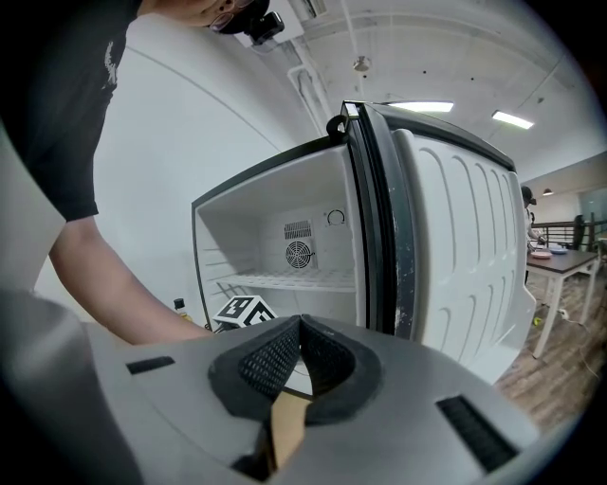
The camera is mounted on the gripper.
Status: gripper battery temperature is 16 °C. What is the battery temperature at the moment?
The gripper battery is at 16 °C.
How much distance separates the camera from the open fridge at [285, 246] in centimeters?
41.7cm
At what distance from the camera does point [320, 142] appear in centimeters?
16.3cm
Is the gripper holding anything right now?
It doesn't appear to be.
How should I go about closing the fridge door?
Push the door gently from its outer side, keeping hands and the gripper clear of the gap.
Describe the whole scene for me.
An open fridge with a mostly empty interior stands in front of the gripper, next to a white wall. A person in a dark shirt is at the left, reaching down near a cube with black and white markings. On the right, there is a table on a wood-look floor, with ceiling lights above.
